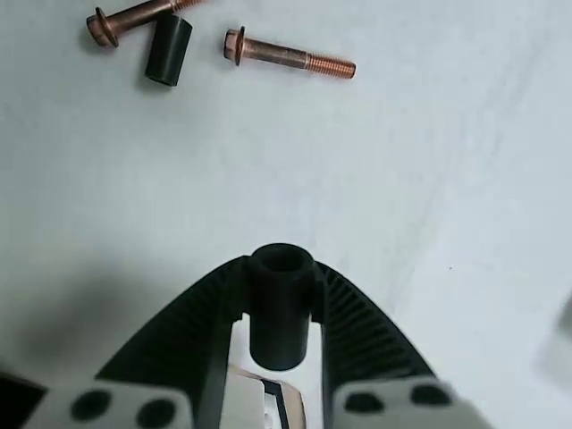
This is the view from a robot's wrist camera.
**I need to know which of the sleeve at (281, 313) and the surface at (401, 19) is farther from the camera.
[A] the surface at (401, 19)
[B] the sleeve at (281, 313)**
A

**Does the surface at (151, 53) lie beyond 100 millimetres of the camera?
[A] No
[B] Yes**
B

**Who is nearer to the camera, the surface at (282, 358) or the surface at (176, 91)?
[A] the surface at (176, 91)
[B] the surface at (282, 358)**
B

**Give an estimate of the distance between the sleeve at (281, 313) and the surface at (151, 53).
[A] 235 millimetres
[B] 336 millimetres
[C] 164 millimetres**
C

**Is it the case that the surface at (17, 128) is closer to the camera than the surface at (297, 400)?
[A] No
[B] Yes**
B

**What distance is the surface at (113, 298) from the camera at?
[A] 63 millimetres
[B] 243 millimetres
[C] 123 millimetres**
B

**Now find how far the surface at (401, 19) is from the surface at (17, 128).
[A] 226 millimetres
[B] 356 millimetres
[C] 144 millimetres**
A

